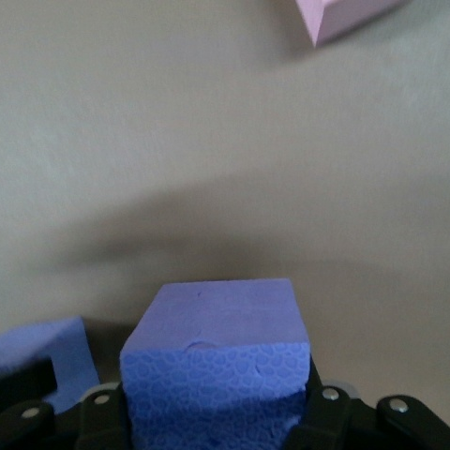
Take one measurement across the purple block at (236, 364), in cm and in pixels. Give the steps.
True span: about 5.7 cm
Opposite edges: (121, 367), (308, 363)
Apparent span = sqrt((308 - 121)^2 + (367 - 363)^2) = 187 px
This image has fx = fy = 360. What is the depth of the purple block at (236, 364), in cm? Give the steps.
Distance from the camera = focal length * true span / apparent span = 360 * 5.7 / 187 = 11.0 cm
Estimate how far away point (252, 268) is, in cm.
24.2
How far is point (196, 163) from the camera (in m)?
0.236
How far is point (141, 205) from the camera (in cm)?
24.3
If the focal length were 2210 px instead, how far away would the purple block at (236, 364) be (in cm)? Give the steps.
Distance from the camera = focal length * true span / apparent span = 2210 * 5.7 / 187 = 67.4 cm
